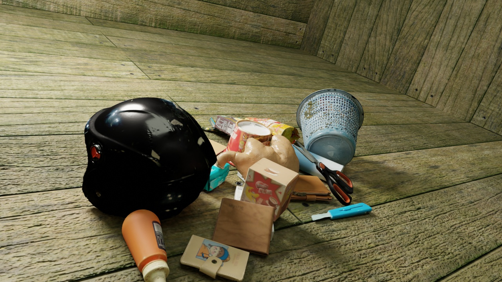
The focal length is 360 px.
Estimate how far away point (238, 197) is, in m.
0.798
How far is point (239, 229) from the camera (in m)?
0.714
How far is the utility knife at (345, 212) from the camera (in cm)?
90.9
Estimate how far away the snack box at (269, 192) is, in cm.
79.6
